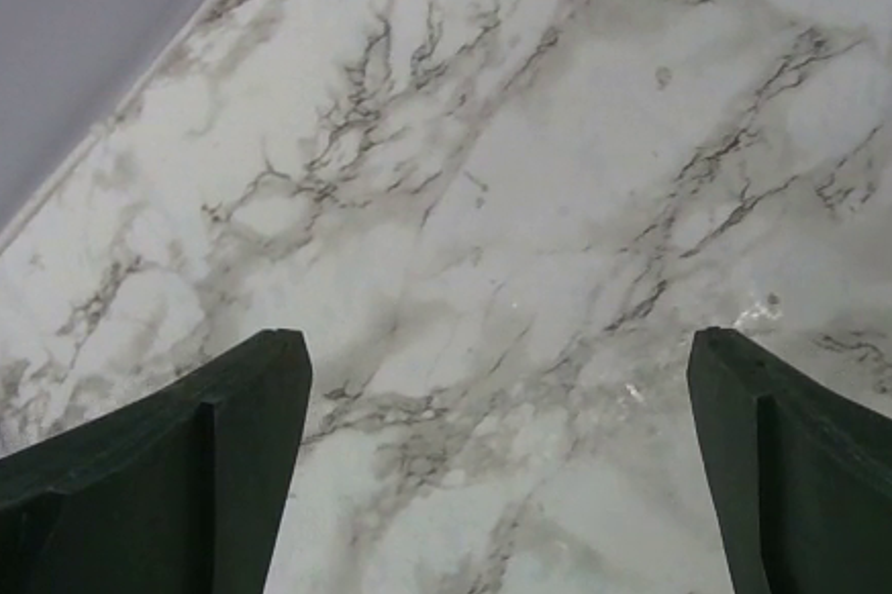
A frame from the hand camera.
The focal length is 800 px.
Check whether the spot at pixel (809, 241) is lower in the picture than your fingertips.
No.
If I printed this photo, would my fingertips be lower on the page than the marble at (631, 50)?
Yes.
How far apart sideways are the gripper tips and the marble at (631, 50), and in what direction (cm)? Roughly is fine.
Right 4 cm.
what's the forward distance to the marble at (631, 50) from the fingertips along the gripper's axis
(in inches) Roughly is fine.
6 in.
